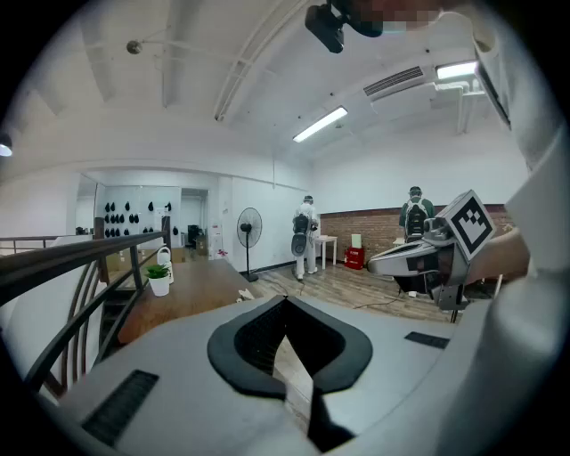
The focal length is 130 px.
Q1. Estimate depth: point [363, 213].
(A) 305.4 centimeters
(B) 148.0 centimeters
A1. A

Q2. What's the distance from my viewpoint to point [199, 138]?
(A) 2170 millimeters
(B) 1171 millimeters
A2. A

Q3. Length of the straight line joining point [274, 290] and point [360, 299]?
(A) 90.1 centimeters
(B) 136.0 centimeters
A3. B

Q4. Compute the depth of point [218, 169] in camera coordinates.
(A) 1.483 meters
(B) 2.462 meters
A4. B

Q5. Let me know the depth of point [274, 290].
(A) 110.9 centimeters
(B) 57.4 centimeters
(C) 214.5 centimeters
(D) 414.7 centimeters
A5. C

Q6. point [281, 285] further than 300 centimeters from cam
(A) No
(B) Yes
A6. A

